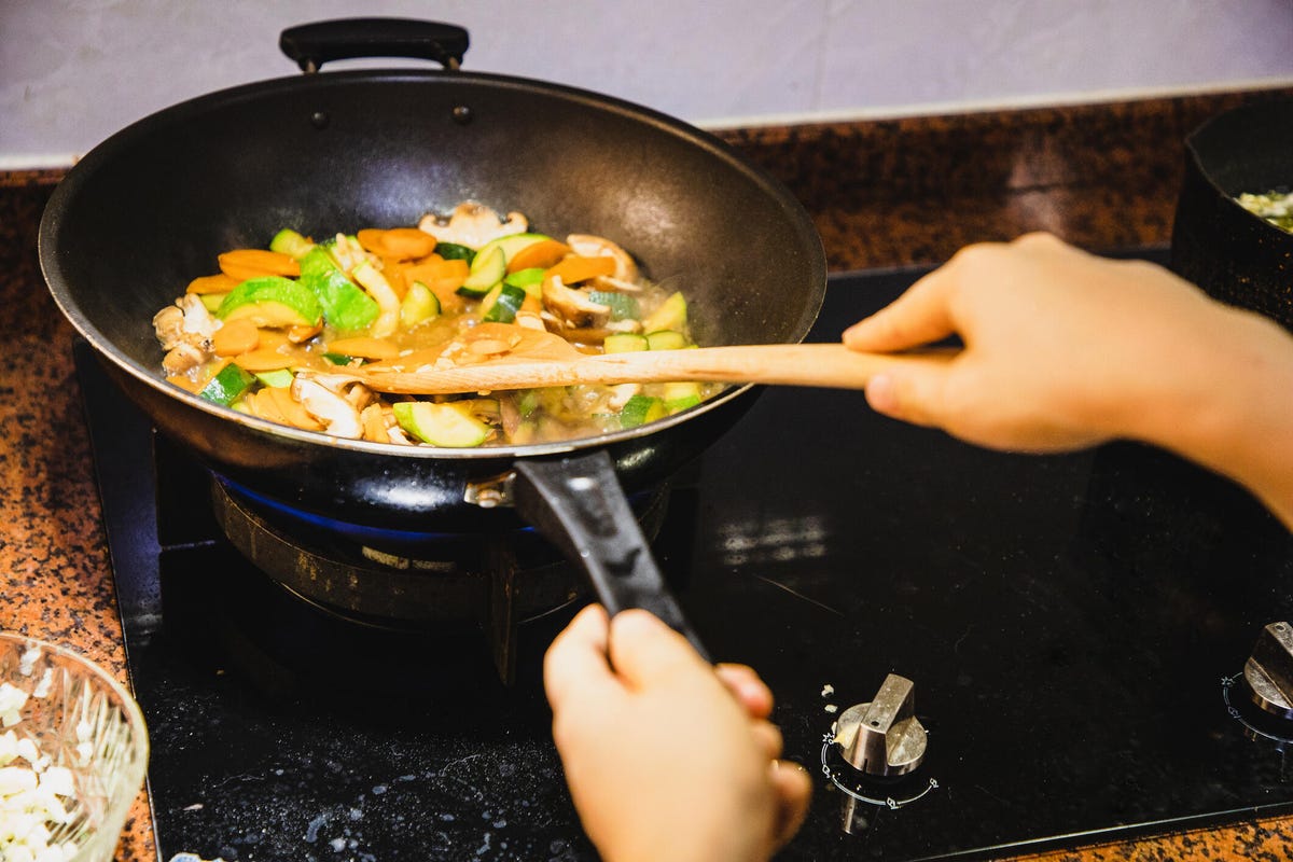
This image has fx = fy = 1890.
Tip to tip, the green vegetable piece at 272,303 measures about 1.6 in.
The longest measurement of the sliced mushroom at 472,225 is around 2.0 in.
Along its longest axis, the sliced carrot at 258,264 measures 1.4 in.
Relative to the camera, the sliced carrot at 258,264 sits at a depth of 32.1 in.
